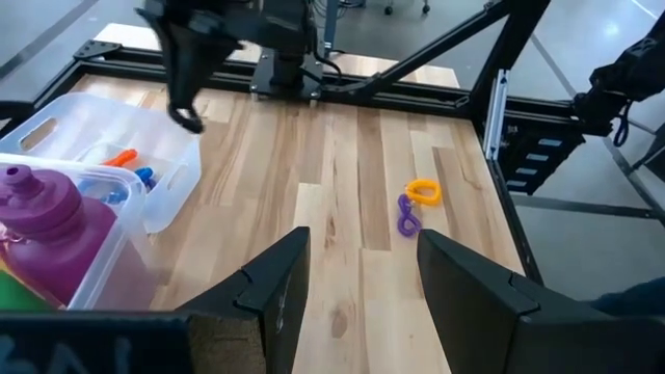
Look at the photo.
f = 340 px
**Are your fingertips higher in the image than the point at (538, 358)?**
yes

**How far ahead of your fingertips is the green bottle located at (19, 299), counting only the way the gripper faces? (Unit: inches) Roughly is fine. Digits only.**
4

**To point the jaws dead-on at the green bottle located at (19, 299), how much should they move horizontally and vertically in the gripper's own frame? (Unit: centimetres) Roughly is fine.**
left by 24 / down by 10

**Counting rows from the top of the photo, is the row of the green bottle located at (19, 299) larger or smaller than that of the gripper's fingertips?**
larger

